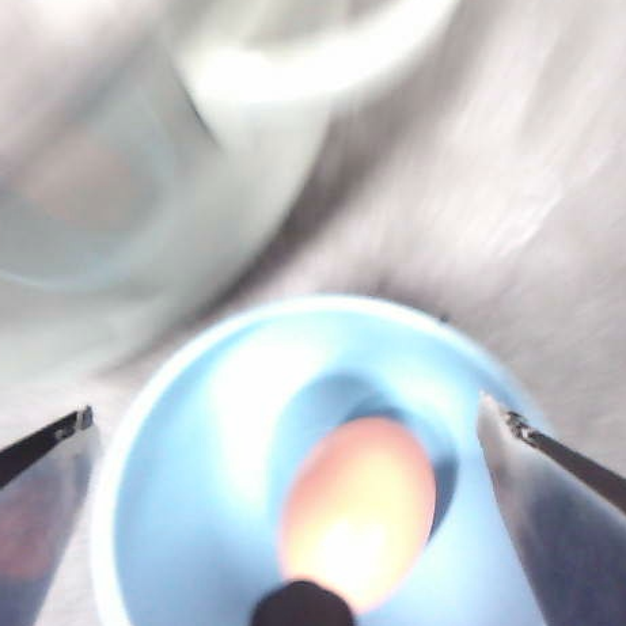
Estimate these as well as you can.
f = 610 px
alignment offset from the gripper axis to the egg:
1.7 cm right; 4.3 cm down
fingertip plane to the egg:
1.8 cm
